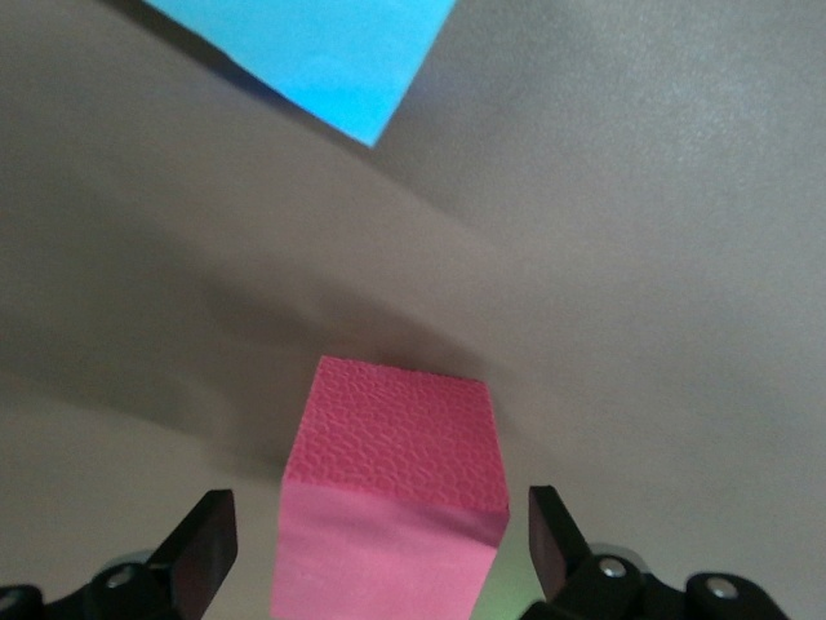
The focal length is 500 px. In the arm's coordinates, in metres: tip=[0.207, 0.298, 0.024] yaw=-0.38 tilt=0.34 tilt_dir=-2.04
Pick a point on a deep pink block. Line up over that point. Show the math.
Deep pink block: pixel (387, 518)
Spot straight below the gripper: (383, 493)
Gap right in the image ≈ 0.005 m
Gap up in the image ≈ 0.023 m (measured in the arm's xy plane; from this camera angle, the point appears below the landing spot)
Image right, in the arm's axes = (cos(yaw), sin(yaw)) = (cos(-0.38), sin(-0.38)) = (0.929, -0.371)
Image up, in the arm's axes = (-sin(yaw), cos(yaw)) = (0.371, 0.929)
Move = gap right · image right + gap up · image up = 0.005 · (0.929, -0.371) + 0.023 · (0.371, 0.929) = (0.013, 0.020) m
Target = tip + move = (0.207, 0.298) + (0.013, 0.020) = (0.220, 0.318) m
Distance to move = √(0.013² + 0.020²) = 0.024 m
Lined up already (within 0.02 m)? 0.024 ≥ 0.02, so no
